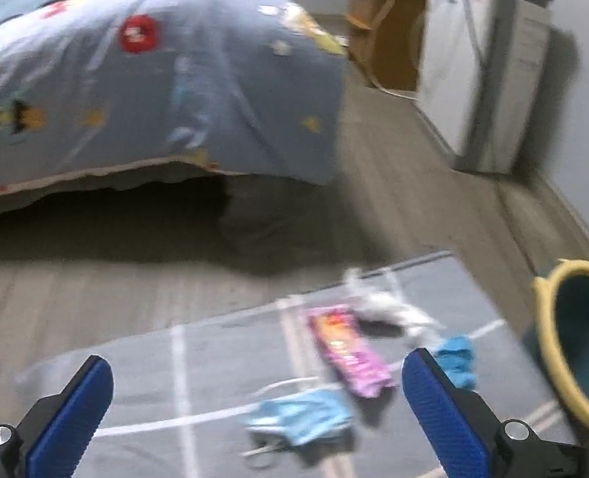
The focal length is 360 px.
camera depth of the blue patterned quilt at (95, 80): 531 mm
the wooden stand at (383, 27) camera distance: 1283 mm
the light blue face mask at (300, 418) z-depth: 272 mm
